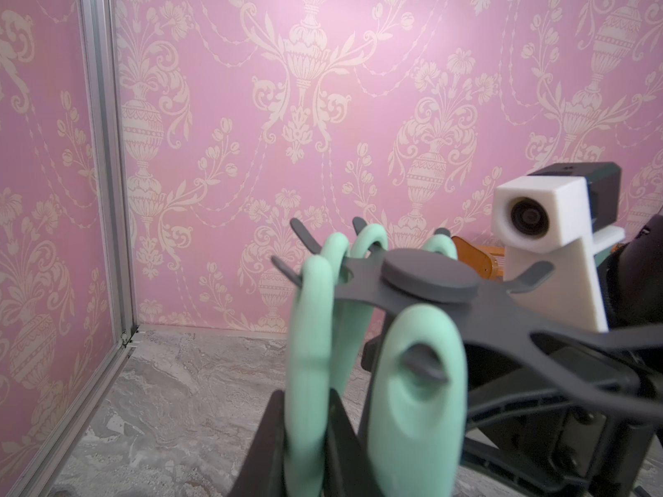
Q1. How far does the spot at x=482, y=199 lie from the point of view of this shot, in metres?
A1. 0.640m.

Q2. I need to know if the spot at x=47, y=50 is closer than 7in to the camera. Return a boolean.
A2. False

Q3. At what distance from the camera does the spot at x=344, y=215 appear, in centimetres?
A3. 59.8cm.

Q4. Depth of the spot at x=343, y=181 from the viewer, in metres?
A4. 0.570m.

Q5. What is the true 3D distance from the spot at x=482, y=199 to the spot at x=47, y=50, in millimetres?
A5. 773mm.

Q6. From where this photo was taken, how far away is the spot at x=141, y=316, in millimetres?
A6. 605mm.

